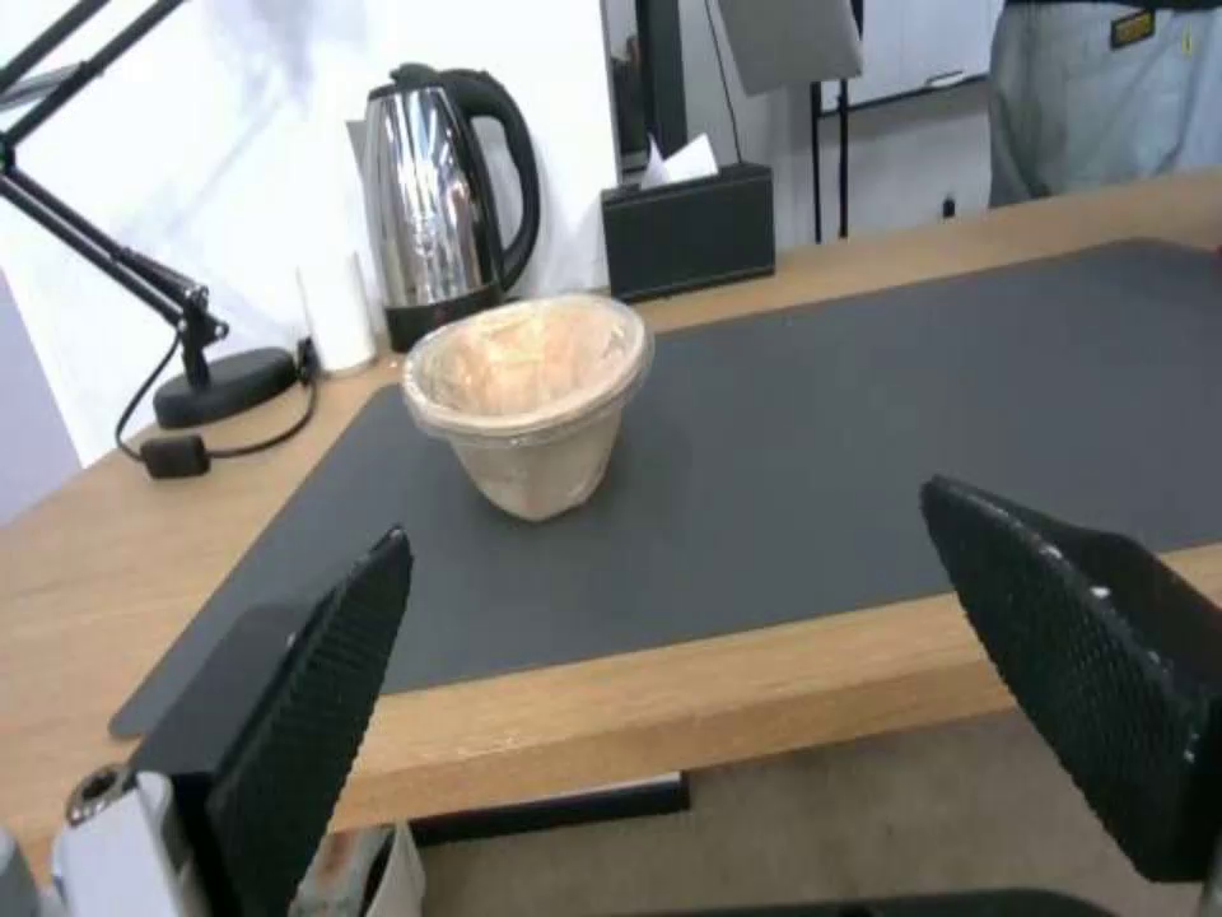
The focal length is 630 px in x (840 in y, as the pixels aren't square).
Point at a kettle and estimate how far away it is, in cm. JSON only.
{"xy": [443, 263], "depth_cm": 69.8}
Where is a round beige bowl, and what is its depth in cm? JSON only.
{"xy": [523, 383], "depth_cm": 45.4}
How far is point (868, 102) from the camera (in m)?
2.50
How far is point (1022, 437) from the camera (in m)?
0.33
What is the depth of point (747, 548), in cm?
30.0
